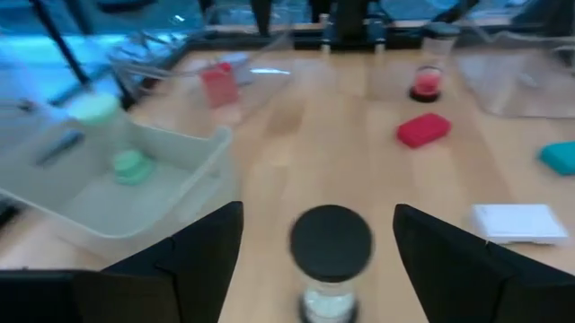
[request] Tell me whether the green cap at [96, 109] is left or right of the end effector. Return JSON.
[reply] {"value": "left"}
[request] Tell me the up/down offset of the green cap at [96, 109] relative to the end effector's line of sight in the wrist image. Give it in centimetres. Roughly is fine. Return JSON. Positive means down.
[reply] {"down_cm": -1}
[request] How far is the green cap at [96, 109] beyond where the jaws currently end, along the gripper axis in centimetres? Roughly is fine. Return JSON.
[reply] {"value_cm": 19}
